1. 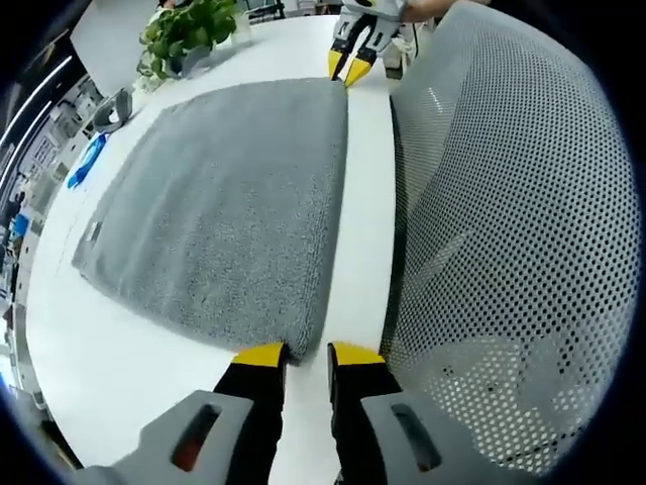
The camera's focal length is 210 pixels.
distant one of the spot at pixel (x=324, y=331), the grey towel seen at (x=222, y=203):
the grey towel seen at (x=222, y=203)
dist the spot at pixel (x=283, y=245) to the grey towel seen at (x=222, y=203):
7.3 centimeters
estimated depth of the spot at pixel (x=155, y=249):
16.1 centimeters
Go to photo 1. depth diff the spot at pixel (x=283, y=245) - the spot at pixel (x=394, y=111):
-7.4 centimeters
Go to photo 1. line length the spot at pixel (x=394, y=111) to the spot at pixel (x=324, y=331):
26.9 centimeters
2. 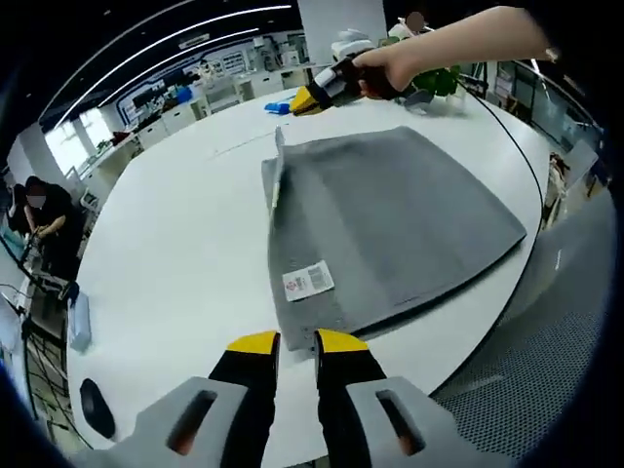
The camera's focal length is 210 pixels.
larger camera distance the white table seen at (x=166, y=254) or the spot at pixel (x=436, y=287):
the white table seen at (x=166, y=254)
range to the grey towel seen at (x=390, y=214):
24.5 centimeters
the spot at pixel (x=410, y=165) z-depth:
30.9 centimeters
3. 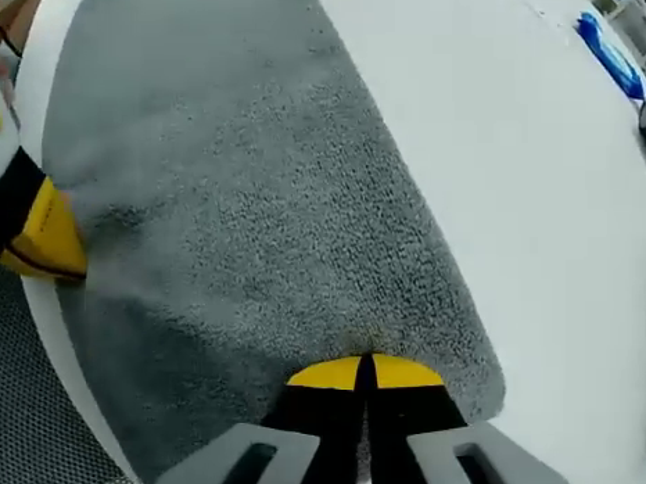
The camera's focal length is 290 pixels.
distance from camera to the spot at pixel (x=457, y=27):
17.1 centimeters
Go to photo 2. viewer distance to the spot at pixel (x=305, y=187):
30.0 centimeters
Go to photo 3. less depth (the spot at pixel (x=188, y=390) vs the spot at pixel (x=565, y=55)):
the spot at pixel (x=188, y=390)
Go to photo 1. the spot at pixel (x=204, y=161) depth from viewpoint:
19.9 centimeters
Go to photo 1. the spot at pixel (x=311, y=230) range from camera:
15.5 centimeters
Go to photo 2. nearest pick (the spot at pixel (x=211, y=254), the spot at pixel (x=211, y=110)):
the spot at pixel (x=211, y=254)
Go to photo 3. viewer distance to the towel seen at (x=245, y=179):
11.7 centimeters
